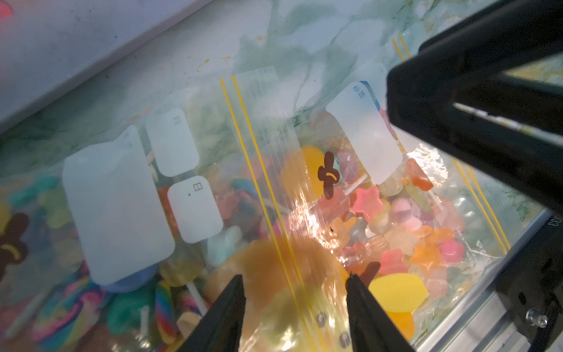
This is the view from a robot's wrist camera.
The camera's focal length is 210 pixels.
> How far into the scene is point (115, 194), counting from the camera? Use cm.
9.4 cm, roughly.
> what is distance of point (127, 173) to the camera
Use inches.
Maybe 3.7 in.
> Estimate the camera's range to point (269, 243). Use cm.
Approximately 10.9 cm.
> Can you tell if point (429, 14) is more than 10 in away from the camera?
No.
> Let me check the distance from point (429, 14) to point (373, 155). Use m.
Straight line: 0.122 m.
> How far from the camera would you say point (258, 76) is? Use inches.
It's roughly 5.3 in from the lens.
